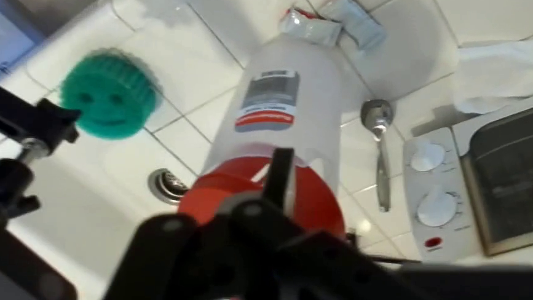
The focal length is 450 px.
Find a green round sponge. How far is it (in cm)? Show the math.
Location: (106, 86)
Opposite edges: (84, 130), (131, 63)
Size in pixels = √((131 − 84)² + (130 − 63)²) = 82 px
Real size ≈ 9.9 cm
Depth = focal length × real size ÷ size in pixels = 450 × 9.9 ÷ 82 = 54.3 cm
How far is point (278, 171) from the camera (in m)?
0.14
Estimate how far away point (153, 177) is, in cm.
91.9
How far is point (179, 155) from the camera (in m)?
0.61
